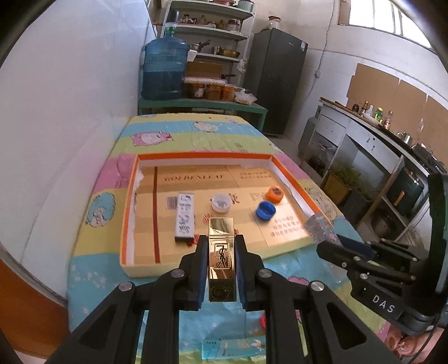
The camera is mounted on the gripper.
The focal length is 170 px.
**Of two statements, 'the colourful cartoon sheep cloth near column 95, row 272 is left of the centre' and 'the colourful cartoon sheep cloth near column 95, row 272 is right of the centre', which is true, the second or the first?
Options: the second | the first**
the first

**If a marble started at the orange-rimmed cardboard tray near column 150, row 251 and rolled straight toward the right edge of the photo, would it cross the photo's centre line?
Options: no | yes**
yes

